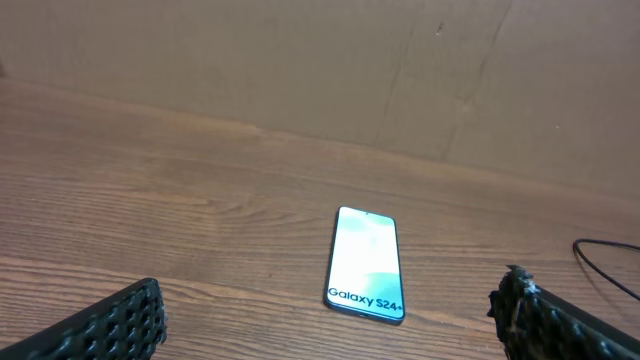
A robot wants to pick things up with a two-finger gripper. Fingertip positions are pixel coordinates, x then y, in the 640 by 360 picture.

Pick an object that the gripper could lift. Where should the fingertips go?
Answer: [[323, 250], [403, 270]]

